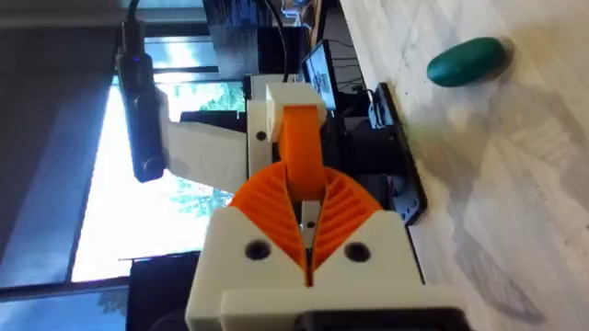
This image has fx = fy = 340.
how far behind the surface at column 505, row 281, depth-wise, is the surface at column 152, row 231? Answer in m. 2.173 m
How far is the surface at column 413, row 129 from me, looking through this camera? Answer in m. 0.409 m
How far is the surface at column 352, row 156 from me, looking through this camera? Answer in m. 0.425 m
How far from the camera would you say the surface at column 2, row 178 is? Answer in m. 2.367 m
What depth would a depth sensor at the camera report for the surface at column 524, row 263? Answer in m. 0.248 m
